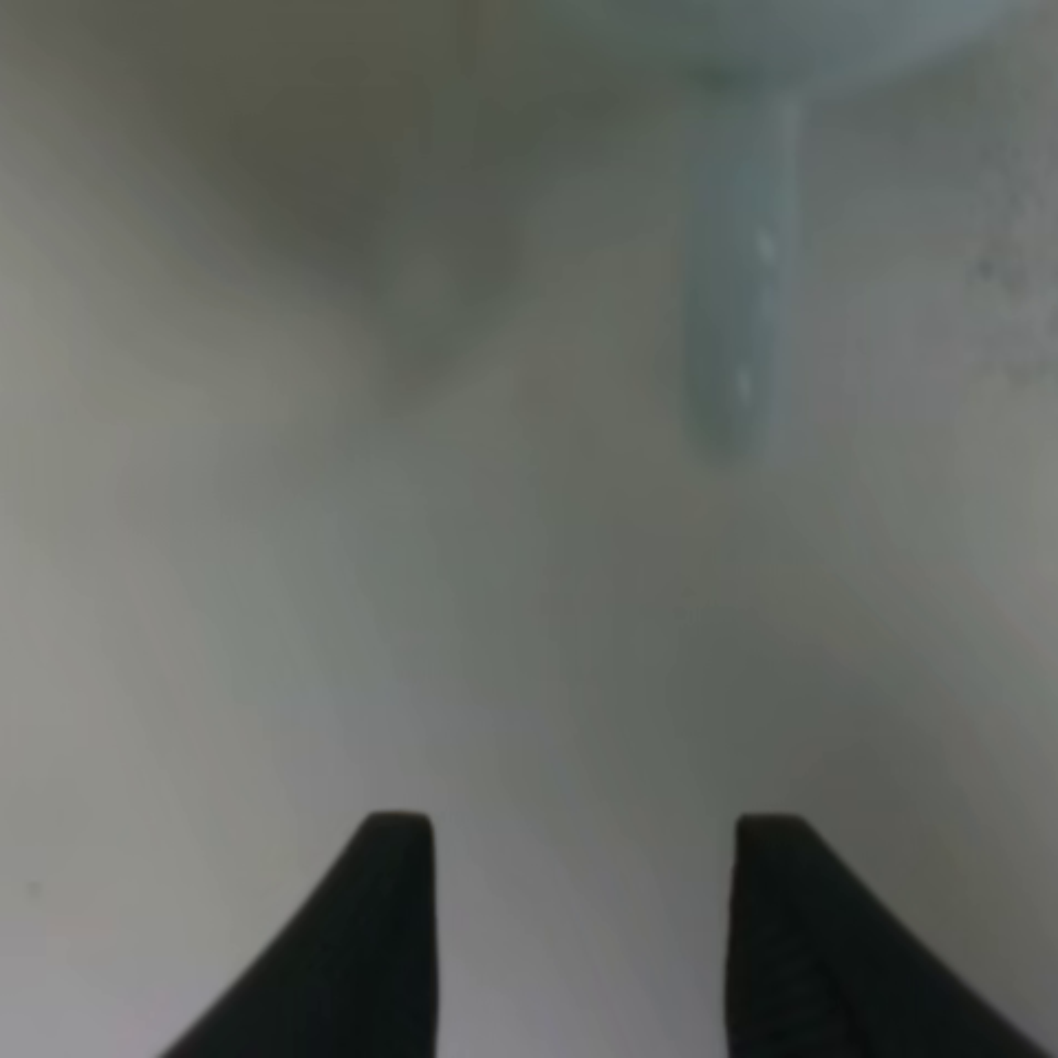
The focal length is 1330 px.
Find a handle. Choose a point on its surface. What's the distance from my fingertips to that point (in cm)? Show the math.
Where the fingertips would meet: pixel (589, 864), depth ≈ 12.4 cm
Handle: pixel (748, 126), depth ≈ 17.2 cm
Ahead = object depth − fingertip depth = 17.2 − 12.4 = 4.8 cm
Right of the fingertips ≈ 2.2 cm
Down from the fingertips ≈ -8.3 cm
Straight-line distance = √(ahead² + right² + down²) = √(4.8² + 2.2² + (-8.3)²) = 9.8 cm
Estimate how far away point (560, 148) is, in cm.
17.6
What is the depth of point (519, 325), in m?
0.184
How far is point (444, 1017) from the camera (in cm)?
22.5
